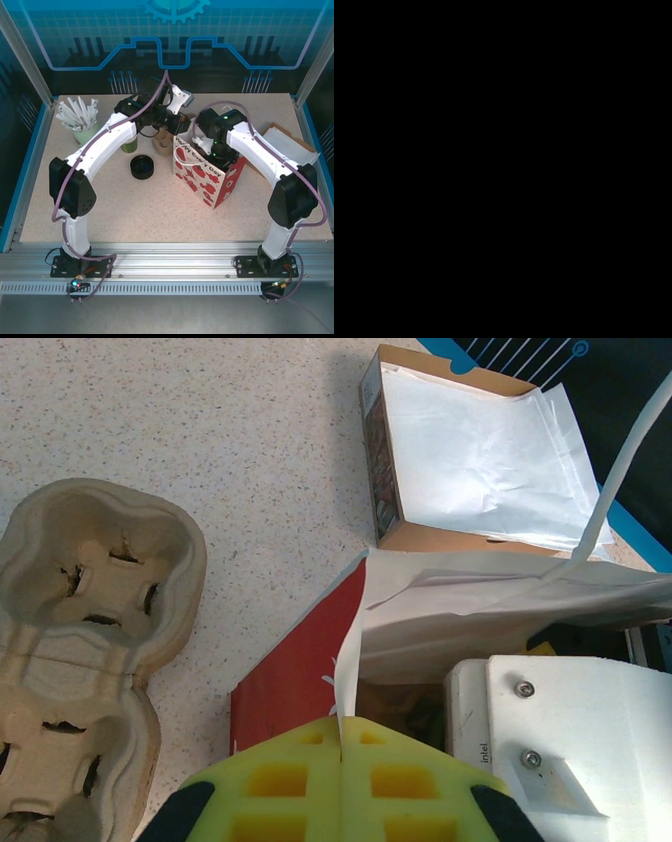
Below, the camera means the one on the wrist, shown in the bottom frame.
Query: What lateral offset do the fingertips have to make up to be aligned with the spare carrier at [85, 642], in cm? Round it. Return JSON. Use signs: + is right.
Result: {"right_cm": -13}
Query: Forward gap along the tool axis between gripper tips and the spare carrier at [85, 642], in cm? Round it. Return JSON.
Result: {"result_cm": 11}
